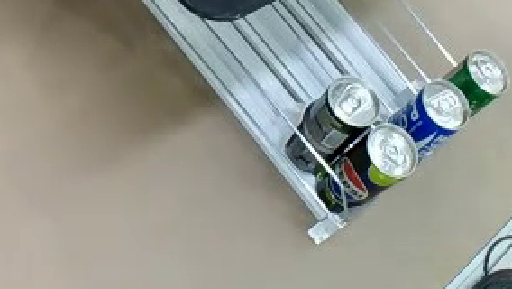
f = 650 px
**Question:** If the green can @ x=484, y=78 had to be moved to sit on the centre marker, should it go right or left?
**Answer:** Left

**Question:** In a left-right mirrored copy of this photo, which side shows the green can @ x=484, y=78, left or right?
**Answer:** Left

